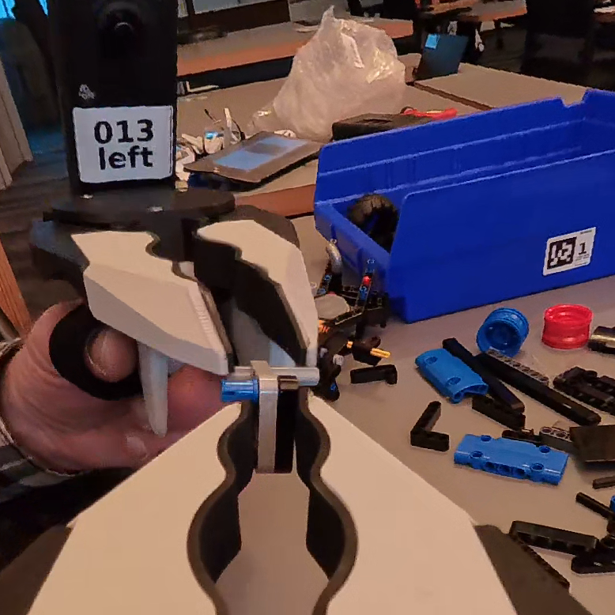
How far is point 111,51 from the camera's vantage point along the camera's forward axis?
0.848 ft

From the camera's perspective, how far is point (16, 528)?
31.0 cm

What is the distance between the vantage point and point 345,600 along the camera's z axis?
75 millimetres

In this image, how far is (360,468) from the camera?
4.11 inches

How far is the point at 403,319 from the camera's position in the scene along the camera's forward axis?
533 mm

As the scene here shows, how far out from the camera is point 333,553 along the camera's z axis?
9.6 centimetres

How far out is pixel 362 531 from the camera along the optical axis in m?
0.089

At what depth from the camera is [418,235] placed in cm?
48.7

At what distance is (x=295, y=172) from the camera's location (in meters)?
0.883
